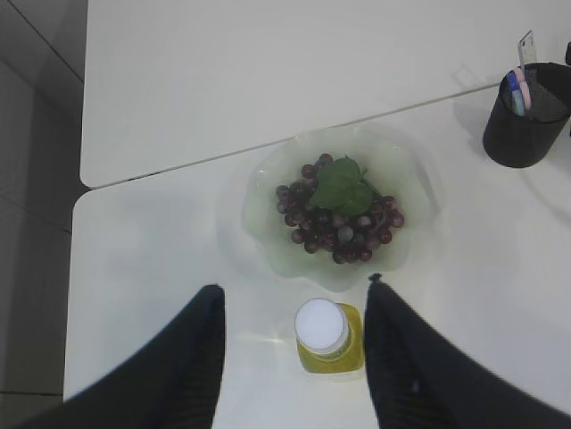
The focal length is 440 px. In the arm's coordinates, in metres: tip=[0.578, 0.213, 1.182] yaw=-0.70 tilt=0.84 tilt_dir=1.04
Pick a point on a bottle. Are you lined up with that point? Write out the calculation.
Bottle: at (325, 332)
Going straight down, the gripper lands at: (356, 393)
Offset right in the picture: about -0.013 m
Offset up in the picture: about 0.032 m
Picture right, in the arm's axes = (cos(yaw), sin(yaw)) = (cos(-0.70), sin(-0.70)) = (0.765, -0.644)
Picture up, in the arm's axes = (-sin(yaw), cos(yaw)) = (0.644, 0.765)
Move = offset right * picture right + offset up * picture up = -0.013 * (0.765, -0.644) + 0.032 * (0.644, 0.765) = (0.011, 0.033) m
Target = tip + move = (0.578, 0.213) + (0.011, 0.033) = (0.589, 0.246) m
Distance to move = sqrt(0.011^2 + 0.033^2) = 0.035 m
Lined up (within 0.02 m)? 0.035 >= 0.02, so no
